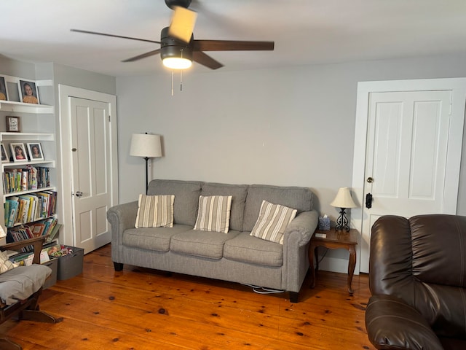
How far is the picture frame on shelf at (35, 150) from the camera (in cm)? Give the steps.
Endpoints: (35, 142), (35, 160)
Physical span: about 19.5 cm
Span in pixels = 160 - 142 = 18 px
Focal length: about 340 px
Depth = focal length * physical span / span in pixels = 340 * 19.5 / 18 = 368.3 cm
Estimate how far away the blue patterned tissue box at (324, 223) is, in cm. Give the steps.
Endpoints: (324, 214), (324, 230)
Physical span: about 17.4 cm
Span in pixels = 230 - 214 = 16 px
Depth = focal length * physical span / span in pixels = 340 * 17.4 / 16 = 369.7 cm
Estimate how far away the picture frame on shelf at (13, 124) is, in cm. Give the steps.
Endpoints: (13, 116), (13, 132)
Physical span: about 16.9 cm
Span in pixels = 132 - 116 = 16 px
Depth = focal length * physical span / span in pixels = 340 * 16.9 / 16 = 359.1 cm
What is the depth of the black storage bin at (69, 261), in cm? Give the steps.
Endpoints: (67, 246), (67, 279)
Physical span: about 35.3 cm
Span in pixels = 279 - 246 = 33 px
Depth = focal length * physical span / span in pixels = 340 * 35.3 / 33 = 363.7 cm
